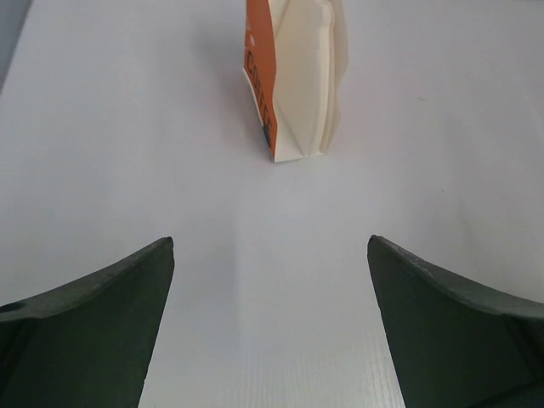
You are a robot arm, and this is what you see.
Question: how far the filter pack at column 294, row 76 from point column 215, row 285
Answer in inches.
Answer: 7.5 in

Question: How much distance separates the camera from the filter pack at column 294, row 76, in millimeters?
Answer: 287 mm

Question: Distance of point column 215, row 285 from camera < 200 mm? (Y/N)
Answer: N

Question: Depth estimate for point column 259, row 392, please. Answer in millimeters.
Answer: 248 mm

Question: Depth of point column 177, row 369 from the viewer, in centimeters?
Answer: 25.0 cm

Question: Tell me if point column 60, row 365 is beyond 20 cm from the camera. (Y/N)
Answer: N

